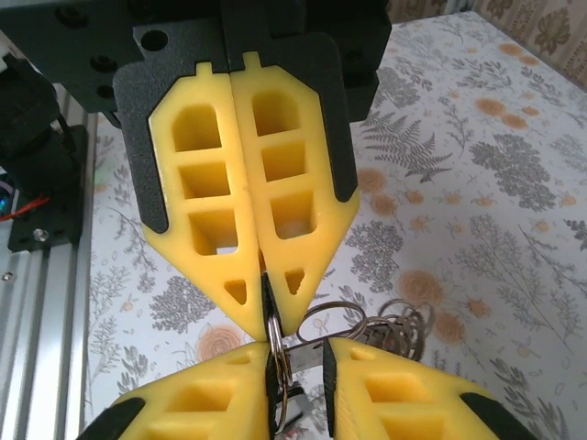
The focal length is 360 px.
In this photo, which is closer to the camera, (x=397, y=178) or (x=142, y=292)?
(x=142, y=292)

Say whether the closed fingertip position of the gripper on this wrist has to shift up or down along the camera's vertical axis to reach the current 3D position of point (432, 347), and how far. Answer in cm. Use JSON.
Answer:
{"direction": "down", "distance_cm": 7.6}

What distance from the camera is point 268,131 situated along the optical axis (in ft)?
0.300

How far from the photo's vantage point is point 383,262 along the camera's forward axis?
1.190 feet

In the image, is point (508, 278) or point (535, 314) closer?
point (535, 314)

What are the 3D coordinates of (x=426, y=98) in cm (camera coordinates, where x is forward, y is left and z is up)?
(52.7, -19.3, 17.9)

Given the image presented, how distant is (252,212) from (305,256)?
0.016m

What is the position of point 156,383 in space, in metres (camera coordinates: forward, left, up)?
(0.069, 0.027, -0.032)

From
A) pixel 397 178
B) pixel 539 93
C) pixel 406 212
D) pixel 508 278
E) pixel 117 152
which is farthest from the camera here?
pixel 539 93

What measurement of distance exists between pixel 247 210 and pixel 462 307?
1.023 ft

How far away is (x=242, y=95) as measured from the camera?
0.082 metres

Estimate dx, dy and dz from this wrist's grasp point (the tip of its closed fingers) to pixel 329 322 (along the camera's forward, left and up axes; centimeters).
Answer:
(23.4, -2.9, -5.8)

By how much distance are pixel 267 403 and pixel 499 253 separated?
362 mm

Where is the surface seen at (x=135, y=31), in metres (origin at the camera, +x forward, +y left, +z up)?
(0.084, 0.038, 0.045)

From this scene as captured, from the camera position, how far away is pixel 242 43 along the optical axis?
0.267 ft

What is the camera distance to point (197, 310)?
13.25 inches

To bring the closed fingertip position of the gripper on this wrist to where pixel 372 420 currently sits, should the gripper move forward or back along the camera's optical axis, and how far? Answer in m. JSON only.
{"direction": "back", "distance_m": 0.037}

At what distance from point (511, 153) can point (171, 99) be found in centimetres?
48.4

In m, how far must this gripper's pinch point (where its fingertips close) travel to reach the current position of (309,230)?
0.033

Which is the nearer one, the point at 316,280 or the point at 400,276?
the point at 316,280

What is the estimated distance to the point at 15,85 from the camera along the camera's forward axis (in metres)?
0.327

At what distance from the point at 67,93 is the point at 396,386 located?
659 mm

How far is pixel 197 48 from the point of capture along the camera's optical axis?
3.23 inches

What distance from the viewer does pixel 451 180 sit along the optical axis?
429 mm

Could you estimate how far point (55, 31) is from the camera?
0.280 feet

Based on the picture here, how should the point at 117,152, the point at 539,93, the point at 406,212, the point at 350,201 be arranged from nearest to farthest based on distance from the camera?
the point at 350,201, the point at 406,212, the point at 117,152, the point at 539,93

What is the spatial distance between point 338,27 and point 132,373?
1.021ft
